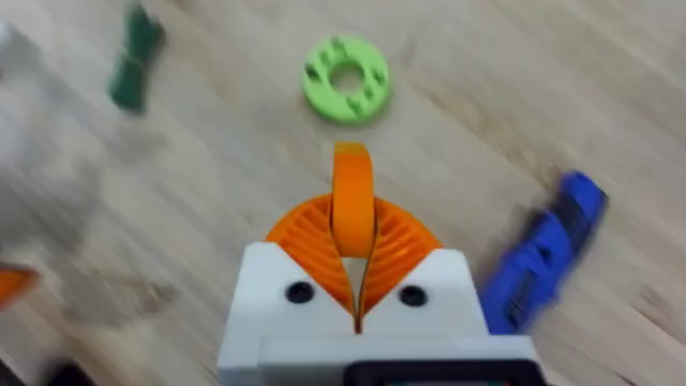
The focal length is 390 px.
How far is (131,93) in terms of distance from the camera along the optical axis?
398 millimetres

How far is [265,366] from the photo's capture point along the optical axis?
107mm

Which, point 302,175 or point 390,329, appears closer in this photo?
point 390,329

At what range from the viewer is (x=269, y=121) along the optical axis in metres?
0.41

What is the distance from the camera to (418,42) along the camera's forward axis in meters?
0.44

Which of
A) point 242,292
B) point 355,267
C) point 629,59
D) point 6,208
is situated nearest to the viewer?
point 242,292

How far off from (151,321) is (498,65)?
0.44 meters

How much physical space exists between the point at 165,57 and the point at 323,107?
7.19 inches

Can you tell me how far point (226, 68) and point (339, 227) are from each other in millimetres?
313

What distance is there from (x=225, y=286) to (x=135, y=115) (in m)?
0.20

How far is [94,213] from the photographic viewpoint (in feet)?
1.27

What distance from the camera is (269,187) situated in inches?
15.70

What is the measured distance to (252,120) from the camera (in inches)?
16.21

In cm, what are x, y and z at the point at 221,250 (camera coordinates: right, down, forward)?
(-12.4, 6.2, 38.4)

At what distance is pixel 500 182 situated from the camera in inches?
15.98

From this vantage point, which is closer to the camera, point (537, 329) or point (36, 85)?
point (537, 329)

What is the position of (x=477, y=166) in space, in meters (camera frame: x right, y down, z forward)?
(0.135, -0.022, 0.409)

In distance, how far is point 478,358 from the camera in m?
0.11

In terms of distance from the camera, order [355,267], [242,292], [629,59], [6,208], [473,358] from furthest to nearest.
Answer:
[629,59] > [6,208] > [355,267] > [242,292] > [473,358]

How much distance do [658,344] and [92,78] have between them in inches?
24.49

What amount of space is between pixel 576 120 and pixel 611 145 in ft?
0.15

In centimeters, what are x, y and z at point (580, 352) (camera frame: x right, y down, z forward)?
(21.7, 15.4, 36.5)

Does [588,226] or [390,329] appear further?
[588,226]
